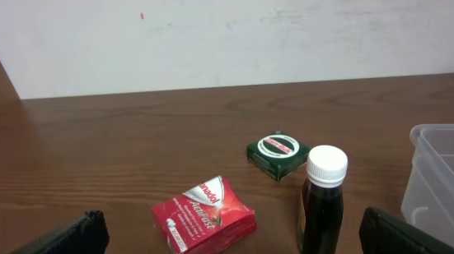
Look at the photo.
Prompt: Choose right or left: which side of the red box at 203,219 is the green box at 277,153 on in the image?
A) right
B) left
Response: A

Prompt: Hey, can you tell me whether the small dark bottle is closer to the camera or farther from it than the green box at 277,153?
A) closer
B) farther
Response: A

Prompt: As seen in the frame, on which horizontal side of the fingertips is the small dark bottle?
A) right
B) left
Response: A

